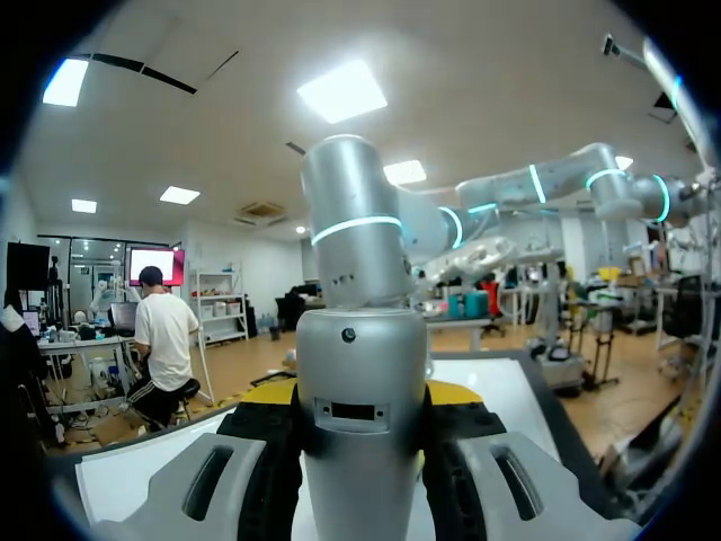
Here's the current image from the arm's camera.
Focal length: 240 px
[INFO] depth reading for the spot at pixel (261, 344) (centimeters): 420
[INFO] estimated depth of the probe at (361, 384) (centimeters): 7
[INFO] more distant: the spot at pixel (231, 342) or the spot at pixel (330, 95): spot at pixel (231, 342)
